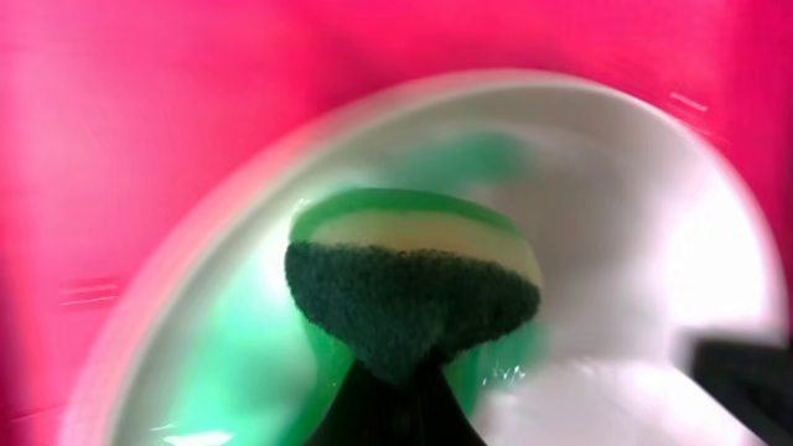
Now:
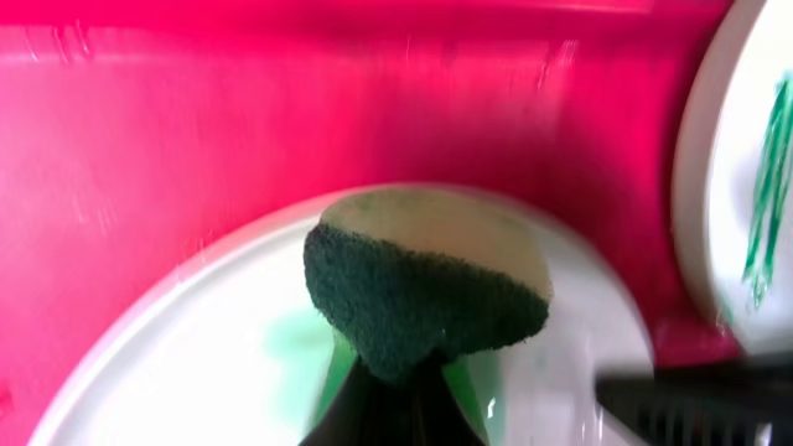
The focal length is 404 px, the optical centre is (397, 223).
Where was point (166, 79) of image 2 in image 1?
out of view
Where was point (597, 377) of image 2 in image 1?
[702, 348]
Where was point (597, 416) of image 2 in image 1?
[690, 390]
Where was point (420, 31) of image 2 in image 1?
out of view
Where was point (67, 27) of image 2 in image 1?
out of view
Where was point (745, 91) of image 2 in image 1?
out of view
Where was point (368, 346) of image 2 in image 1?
on the gripper
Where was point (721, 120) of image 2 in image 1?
out of view
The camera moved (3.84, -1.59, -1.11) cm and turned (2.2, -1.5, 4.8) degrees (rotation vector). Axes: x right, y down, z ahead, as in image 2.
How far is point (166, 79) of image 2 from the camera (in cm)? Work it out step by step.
In image 1: out of view, so can't triangulate
Estimated depth ≈ 9.9 cm
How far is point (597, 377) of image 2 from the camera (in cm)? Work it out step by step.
In image 1: (702, 348)
Lens distortion: small
Corrected for the turn = (702, 348) rotated by (-2.2, 1.5, -4.8) degrees = (733, 341)
Parallax in x = 733 − 597 = 136 px
Pixels from centre = 733 − 397 = 336 px
Depth = (focal length × move right − pixels from centre × move ahead) / parallax = (404 × 3.84 − 336 × (-1.11)) / 136 = (1551.36 − (-372.96)) / 136 = 1924.32 / 136 = 14.1 cm
